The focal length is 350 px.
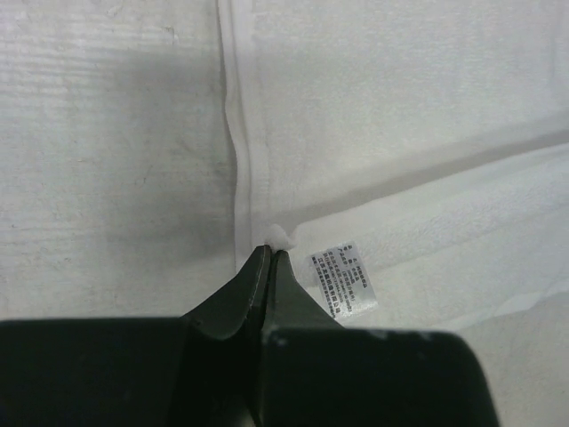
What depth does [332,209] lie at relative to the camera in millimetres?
195

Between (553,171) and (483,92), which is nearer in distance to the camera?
(483,92)

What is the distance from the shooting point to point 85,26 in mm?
132

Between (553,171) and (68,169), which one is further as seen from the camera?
(553,171)

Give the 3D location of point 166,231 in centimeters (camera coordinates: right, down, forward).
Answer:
(-5.5, 0.7, 16.7)

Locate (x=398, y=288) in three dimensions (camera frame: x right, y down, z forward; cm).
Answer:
(7.8, 4.8, 23.3)

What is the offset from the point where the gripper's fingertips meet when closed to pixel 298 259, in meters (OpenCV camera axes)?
(0.014, 0.007, 0.050)

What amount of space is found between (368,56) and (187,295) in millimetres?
153

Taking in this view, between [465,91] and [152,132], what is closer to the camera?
[152,132]

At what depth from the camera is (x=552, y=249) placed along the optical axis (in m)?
0.28

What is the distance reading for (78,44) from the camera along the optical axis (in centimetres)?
13.3

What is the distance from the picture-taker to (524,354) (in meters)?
0.32

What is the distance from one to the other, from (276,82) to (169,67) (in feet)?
0.16

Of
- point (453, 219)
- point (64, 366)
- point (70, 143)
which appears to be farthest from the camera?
point (453, 219)

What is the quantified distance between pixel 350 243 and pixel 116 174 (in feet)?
0.43

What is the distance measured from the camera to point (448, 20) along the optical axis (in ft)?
0.60

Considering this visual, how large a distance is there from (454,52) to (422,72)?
2.3 centimetres

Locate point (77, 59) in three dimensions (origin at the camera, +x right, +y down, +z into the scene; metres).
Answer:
(-0.079, -0.061, 0.134)

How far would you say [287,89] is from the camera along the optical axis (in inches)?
6.53

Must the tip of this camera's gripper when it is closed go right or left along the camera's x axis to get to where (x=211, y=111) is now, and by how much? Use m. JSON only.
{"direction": "left", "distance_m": 0.027}

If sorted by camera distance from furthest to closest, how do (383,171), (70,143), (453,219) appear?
(453,219), (383,171), (70,143)

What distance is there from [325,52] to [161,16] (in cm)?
7.5

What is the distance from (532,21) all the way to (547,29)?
14mm

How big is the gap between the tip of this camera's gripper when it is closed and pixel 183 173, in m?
0.06

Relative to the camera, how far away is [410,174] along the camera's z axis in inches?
8.12

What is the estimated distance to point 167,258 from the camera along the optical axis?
171mm

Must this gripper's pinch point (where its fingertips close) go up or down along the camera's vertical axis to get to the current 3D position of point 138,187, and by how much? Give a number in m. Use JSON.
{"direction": "up", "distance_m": 0.031}
